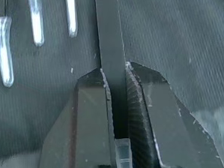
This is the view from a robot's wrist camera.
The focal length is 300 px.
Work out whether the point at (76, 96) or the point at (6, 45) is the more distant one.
point at (6, 45)
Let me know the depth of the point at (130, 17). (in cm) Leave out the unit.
11.8
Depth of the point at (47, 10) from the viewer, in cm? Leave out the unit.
11.6
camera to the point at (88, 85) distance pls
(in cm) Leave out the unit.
7.8
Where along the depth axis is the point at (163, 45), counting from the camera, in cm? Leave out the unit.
11.6
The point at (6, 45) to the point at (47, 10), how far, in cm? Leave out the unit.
2.1
